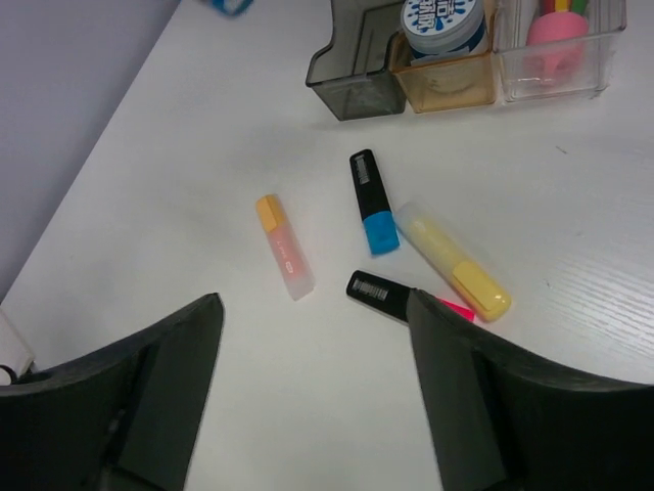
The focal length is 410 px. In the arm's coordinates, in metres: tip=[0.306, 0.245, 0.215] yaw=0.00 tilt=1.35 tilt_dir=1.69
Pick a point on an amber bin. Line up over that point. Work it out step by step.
Amber bin: at (460, 82)
Where the gripper would land: (438, 369)
Error right in the image ≈ 0.058 m
Error up in the image ≈ 0.219 m
Image right, in the arm's axes = (cos(yaw), sin(yaw)) = (cos(0.00), sin(0.00)) = (1.000, 0.000)
Image up, in the arm's axes = (-sin(yaw), cos(yaw)) = (0.000, 1.000)
Move = error right · image right + error up · image up = 0.058 · (1.000, 0.000) + 0.219 · (0.000, 1.000) = (0.058, 0.219) m
Target = tip + move = (0.306, 0.245) + (0.058, 0.219) = (0.364, 0.464) m
Distance to move = √(0.058² + 0.219²) = 0.227 m
Lined up before the move (within 0.02 m)? 0.227 ≥ 0.02, so no
